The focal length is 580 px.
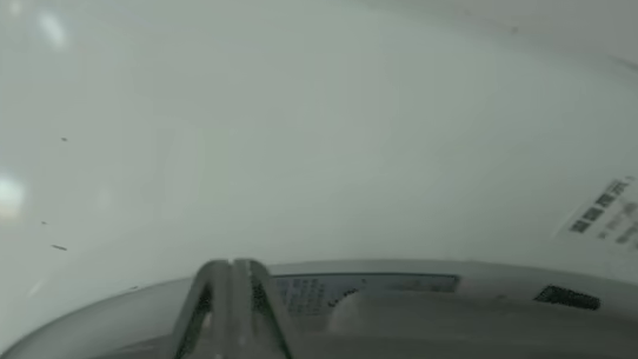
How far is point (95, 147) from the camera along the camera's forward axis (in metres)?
0.17

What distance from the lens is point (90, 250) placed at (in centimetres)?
19.3

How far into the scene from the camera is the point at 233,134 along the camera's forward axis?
167 mm

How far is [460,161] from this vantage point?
17.3 cm

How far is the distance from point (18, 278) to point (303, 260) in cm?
11.1

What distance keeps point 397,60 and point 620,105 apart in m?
0.06

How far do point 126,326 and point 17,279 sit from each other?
50 mm

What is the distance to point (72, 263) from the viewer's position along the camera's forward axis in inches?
7.77

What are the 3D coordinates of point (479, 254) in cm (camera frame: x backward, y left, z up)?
(-19.4, -5.0, -2.4)

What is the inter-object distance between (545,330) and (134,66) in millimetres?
143

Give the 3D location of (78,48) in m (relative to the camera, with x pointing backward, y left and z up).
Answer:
(-0.157, 0.067, 0.037)

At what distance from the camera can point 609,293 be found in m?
0.20

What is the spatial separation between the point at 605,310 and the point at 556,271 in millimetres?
23

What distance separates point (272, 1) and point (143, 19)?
0.113 ft

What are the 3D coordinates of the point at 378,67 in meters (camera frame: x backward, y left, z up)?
(-0.158, -0.014, 0.029)

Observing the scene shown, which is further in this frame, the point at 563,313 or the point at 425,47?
the point at 563,313

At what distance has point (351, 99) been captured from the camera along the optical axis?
0.16 meters

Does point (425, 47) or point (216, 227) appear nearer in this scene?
point (425, 47)

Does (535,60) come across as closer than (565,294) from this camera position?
Yes

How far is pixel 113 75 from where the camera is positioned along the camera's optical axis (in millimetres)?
161

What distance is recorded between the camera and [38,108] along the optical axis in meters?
0.16
